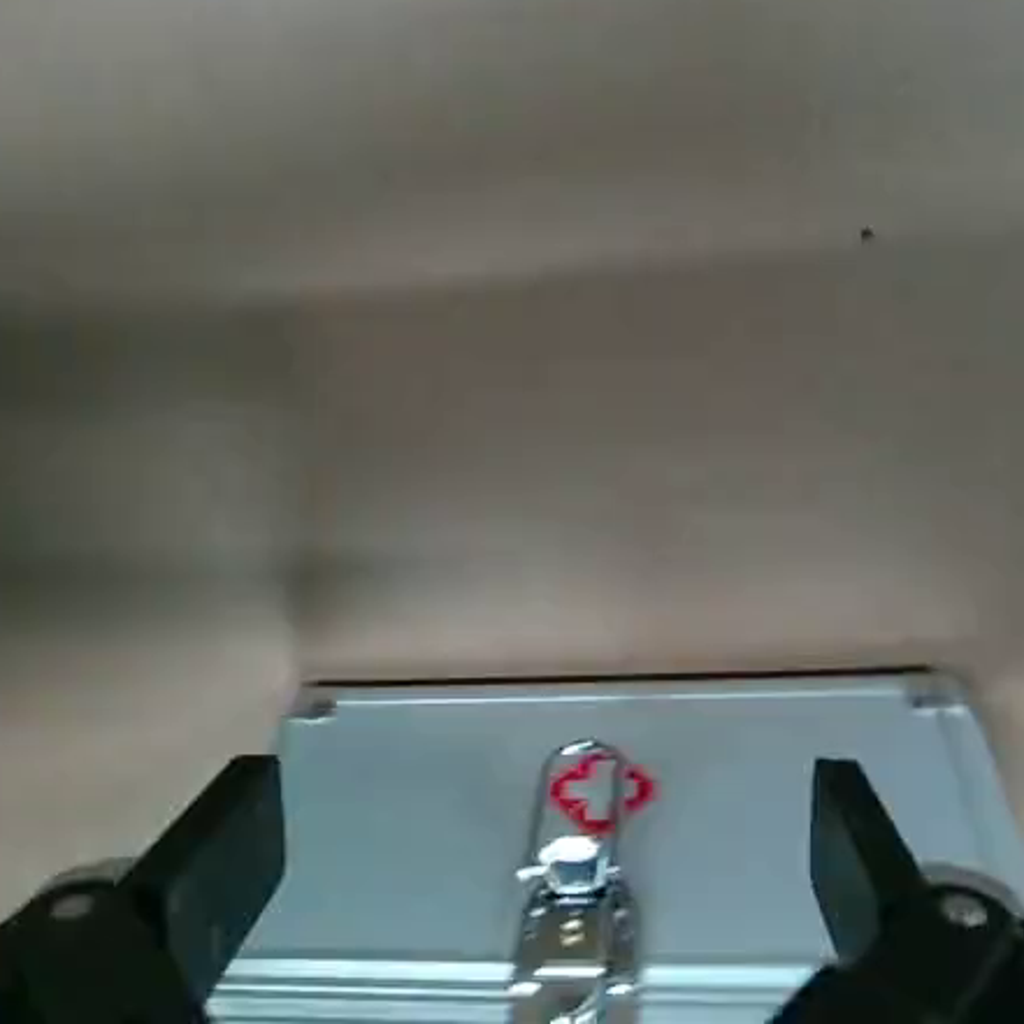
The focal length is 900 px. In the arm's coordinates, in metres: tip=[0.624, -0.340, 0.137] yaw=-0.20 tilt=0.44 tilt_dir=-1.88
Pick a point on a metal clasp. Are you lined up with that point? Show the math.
Metal clasp: at (579, 920)
Where the gripper would land: (603, 403)
Offset right in the image ≈ 0.000 m
Offset up in the image ≈ -0.099 m
Image right, in the arm's axes = (cos(yaw), sin(yaw)) = (cos(-0.20), sin(-0.20)) = (0.980, -0.199)
Image up, in the arm's axes = (-sin(yaw), cos(yaw)) = (0.199, 0.980)
Move = offset right · image right + offset up · image up = 0.000 · (0.980, -0.199) + (-0.099) · (0.199, 0.980) = (-0.020, -0.097) m
Goal = tip + move = (0.624, -0.340) + (-0.020, -0.097) = (0.604, -0.437) m
Distance to move = √((-0.020)² + (-0.097)²) = 0.099 m
Lined up (within 0.02 m)? 0.099 ≥ 0.02, so no
